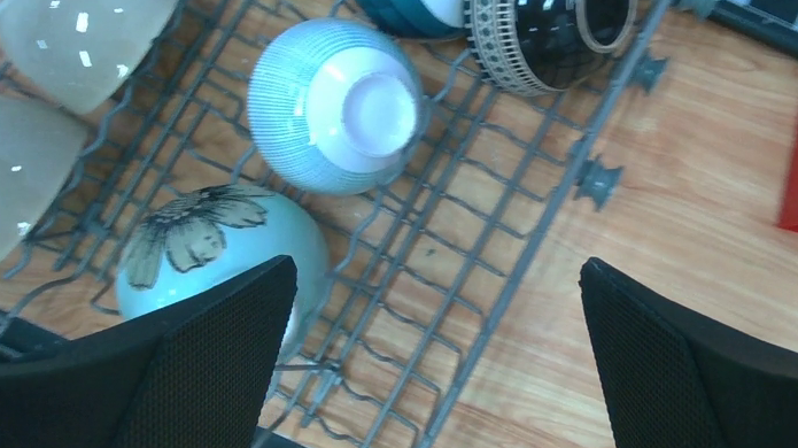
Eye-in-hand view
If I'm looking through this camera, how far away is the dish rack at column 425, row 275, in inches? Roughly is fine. The distance between the lens and the dish rack at column 425, row 275 is 14 in.
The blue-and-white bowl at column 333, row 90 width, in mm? The real width of the blue-and-white bowl at column 333, row 90 is roughly 97 mm.
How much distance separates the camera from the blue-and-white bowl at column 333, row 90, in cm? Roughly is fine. Looking through the camera, the blue-and-white bowl at column 333, row 90 is about 26 cm away.
